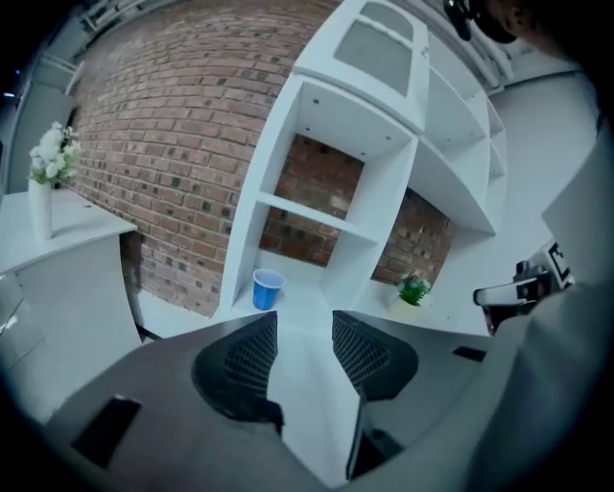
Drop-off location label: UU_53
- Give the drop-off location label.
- UU_53
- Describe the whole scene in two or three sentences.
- A wide-angle view shows an open black gripper facing a white shelf unit against a brick wall. A blue cup and a small green plant in a light pot sit on the lower surface of the unit. To the left, a white vase of white flowers stands on a white cabinet.
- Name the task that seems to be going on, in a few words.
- Possibly reaching for something on the shelf unit.
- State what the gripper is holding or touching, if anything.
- The gripper's jaws are open and don't appear to be holding anything.
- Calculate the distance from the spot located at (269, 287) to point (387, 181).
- 0.363 meters
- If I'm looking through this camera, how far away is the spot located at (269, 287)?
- 0.282 meters
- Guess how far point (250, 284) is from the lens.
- 0.398 meters
